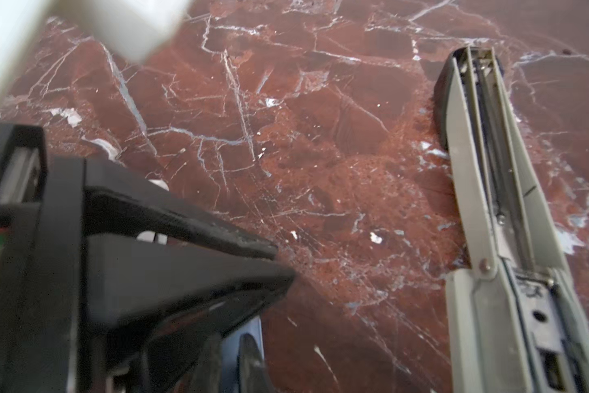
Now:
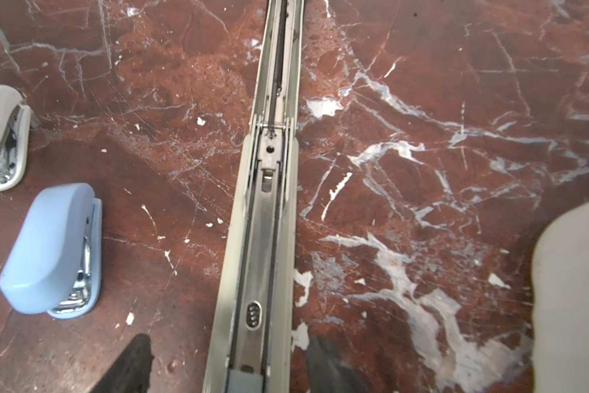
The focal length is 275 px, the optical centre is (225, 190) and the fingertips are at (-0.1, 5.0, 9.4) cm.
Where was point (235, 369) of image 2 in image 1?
out of view
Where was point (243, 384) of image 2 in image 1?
out of view
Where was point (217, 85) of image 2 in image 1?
[389, 194]
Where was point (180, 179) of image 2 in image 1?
[362, 316]
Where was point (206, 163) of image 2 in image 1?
[395, 298]
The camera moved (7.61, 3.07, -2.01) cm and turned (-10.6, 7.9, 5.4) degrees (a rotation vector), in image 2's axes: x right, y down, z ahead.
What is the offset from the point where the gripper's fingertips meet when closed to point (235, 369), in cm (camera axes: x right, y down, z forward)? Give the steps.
Match in image 1: out of view, so can't triangulate
Depth by eye ≈ 9.8 cm
Right of the camera ≈ 0.4 cm
Down from the camera ≈ 6.0 cm
Offset = (right, down, depth) - fingertips = (0.4, 6.0, 9.8) - (-0.1, 5.0, 9.4) = (0.5, 1.0, 0.4) cm
Between the fingers? yes
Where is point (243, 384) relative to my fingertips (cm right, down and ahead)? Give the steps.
Match in image 1: out of view, so can't triangulate
Depth by eye ≈ 9.4 cm
Right of the camera ≈ 0.6 cm
Down from the camera ≈ 6.3 cm
Offset = (right, down, depth) - fingertips = (0.6, 6.3, 9.4) - (-0.1, 5.0, 9.4) = (0.7, 1.3, 0.0) cm
Between the fingers? maybe
